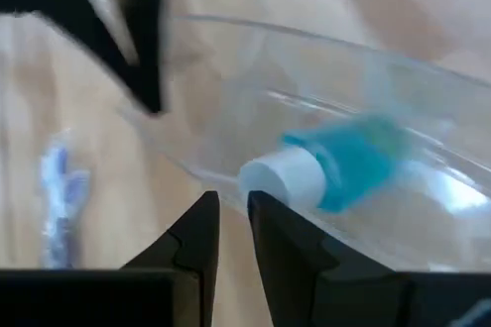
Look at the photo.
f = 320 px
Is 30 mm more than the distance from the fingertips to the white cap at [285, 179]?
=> yes
